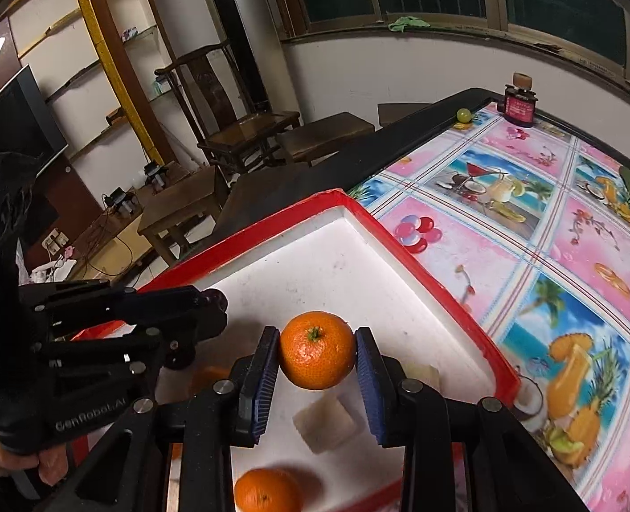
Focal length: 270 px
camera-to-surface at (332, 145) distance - 39 in.
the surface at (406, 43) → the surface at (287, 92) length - 36 in.
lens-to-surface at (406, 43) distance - 38 in.
